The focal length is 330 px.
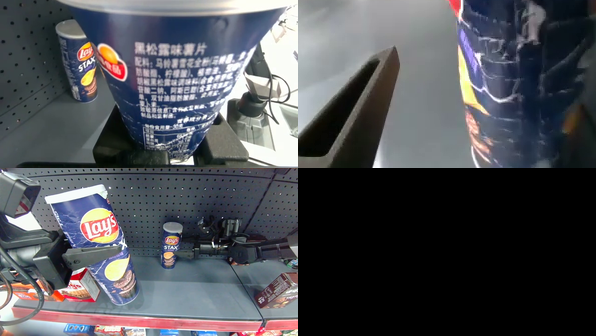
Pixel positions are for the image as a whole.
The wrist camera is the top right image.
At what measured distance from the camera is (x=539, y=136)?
14.9cm

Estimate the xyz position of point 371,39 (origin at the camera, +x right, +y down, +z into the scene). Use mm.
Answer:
(-70, -43, 327)

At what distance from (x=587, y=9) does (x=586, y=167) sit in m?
0.166

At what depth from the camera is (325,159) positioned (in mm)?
82

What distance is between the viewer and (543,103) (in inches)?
5.00

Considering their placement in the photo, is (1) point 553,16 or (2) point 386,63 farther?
(2) point 386,63

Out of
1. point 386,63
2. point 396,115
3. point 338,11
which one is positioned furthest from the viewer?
point 338,11

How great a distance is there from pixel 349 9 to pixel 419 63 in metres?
0.110

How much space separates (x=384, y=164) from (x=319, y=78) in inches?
4.15

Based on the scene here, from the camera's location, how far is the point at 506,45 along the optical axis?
0.103 meters

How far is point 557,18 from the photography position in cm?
9.2

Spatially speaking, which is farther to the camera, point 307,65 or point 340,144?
point 307,65

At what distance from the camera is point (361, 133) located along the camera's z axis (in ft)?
0.318

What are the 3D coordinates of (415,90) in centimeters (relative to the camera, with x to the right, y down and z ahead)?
(-2.5, 0.5, 28.6)

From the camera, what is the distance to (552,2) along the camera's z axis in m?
0.087

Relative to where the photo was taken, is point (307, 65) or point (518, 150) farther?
point (307, 65)

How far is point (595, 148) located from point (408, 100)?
153mm

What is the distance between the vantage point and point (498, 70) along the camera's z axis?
113 mm

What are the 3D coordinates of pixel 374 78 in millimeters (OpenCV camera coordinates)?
(-22, -2, 107)

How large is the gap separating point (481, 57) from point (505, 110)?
3.2 cm

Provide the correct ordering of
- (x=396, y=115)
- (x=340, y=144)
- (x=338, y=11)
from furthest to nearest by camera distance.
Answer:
(x=338, y=11), (x=396, y=115), (x=340, y=144)

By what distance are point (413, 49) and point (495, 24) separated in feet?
0.730

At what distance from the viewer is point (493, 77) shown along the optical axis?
0.117m
